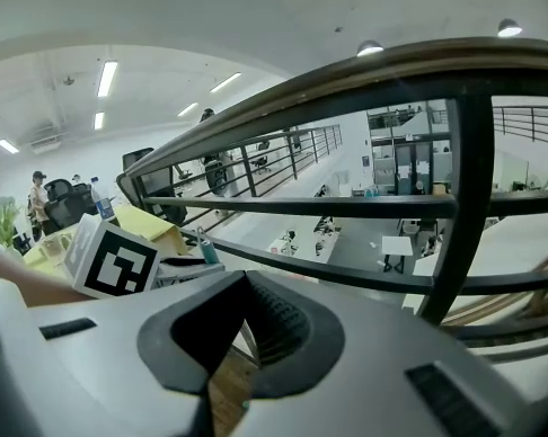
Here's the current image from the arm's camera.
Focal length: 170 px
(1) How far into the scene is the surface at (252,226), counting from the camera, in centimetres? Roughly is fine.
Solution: about 187 centimetres
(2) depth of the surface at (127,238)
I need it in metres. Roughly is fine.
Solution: about 0.11 metres
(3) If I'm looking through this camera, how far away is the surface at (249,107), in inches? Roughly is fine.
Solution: about 11 inches
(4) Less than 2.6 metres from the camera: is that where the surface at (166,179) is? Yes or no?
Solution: yes
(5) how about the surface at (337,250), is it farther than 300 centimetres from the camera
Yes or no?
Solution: yes
